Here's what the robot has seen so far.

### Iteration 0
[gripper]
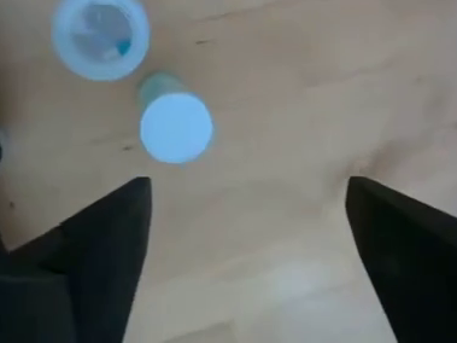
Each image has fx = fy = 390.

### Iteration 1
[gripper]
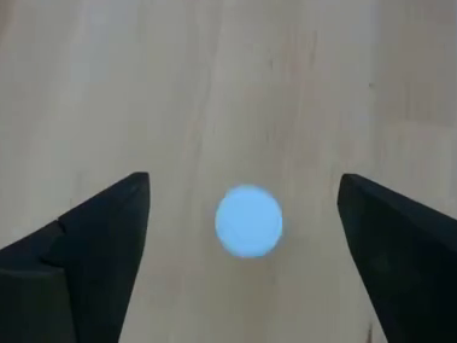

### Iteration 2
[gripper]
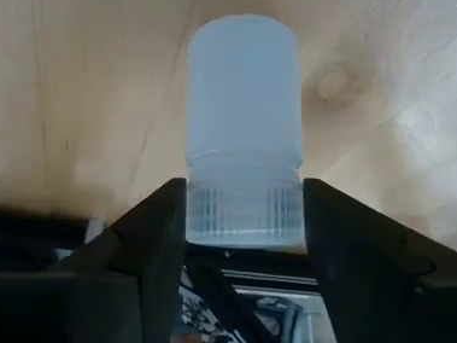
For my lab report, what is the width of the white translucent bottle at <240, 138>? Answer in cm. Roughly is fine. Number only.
3

